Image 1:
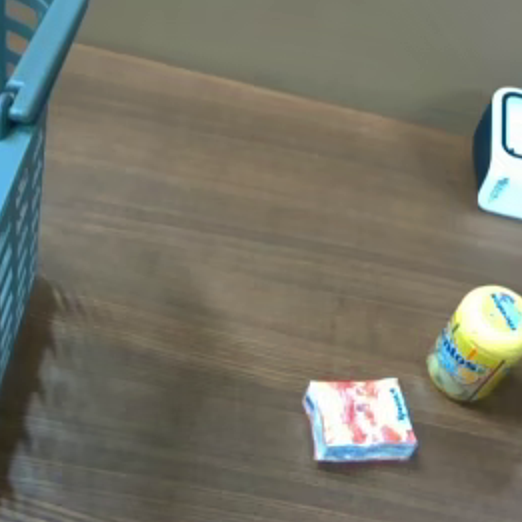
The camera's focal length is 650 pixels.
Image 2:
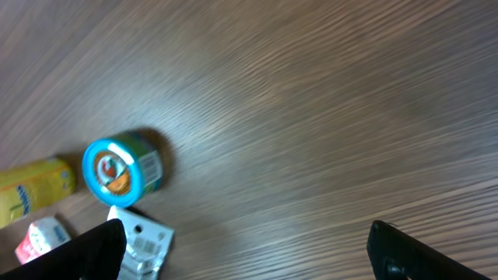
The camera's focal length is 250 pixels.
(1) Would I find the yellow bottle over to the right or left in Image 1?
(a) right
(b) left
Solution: a
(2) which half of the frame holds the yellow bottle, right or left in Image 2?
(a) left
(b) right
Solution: a
